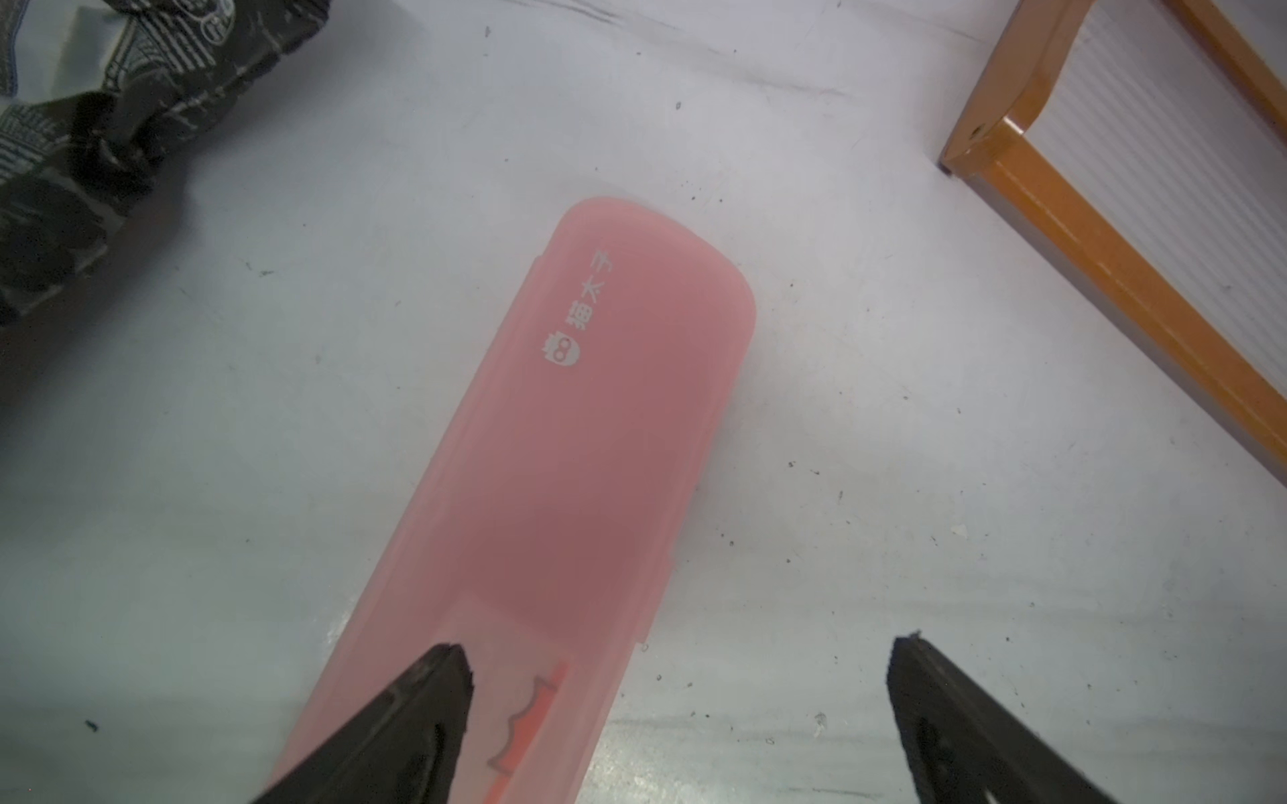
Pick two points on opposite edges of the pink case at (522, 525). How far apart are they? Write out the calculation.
True span ≈ 8.4 cm
Edges: (424, 476), (661, 596)
Span in the image = sqrt((661 - 424)^2 + (596 - 476)^2) = 266 px
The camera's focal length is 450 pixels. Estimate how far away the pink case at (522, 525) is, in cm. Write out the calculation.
Distance from the camera = focal length * true span / span in the image = 450 * 8.4 / 266 = 14.2 cm
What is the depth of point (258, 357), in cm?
13.1
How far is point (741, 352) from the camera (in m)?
0.169
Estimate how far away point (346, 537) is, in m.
0.132
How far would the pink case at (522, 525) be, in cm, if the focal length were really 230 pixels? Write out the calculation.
Distance from the camera = focal length * true span / span in the image = 230 * 8.4 / 266 = 7.3 cm
